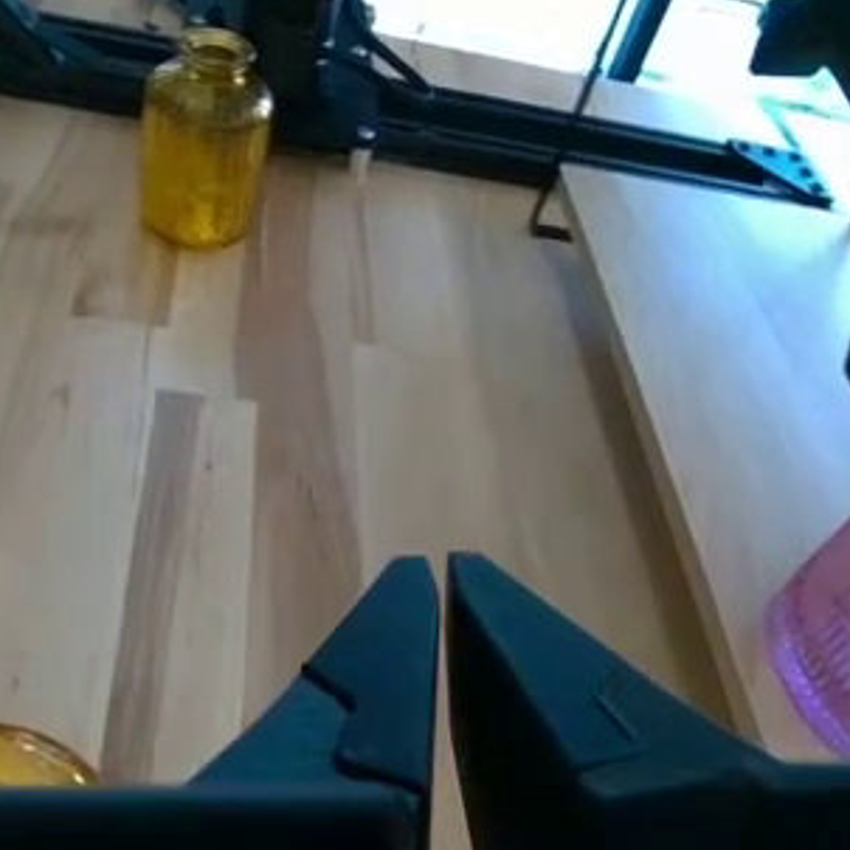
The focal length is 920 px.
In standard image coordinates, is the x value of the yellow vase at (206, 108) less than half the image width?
yes
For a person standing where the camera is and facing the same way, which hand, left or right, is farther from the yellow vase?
right
